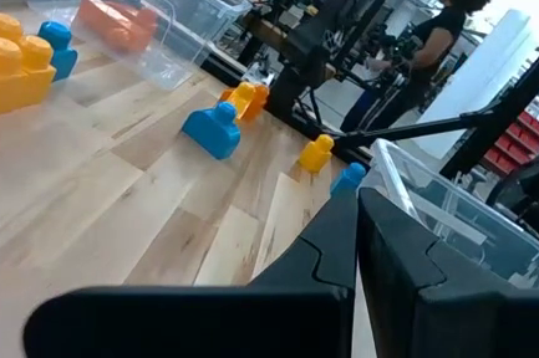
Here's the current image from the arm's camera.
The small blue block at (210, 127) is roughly 0.063 m across.
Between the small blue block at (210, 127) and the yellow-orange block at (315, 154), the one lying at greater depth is the yellow-orange block.
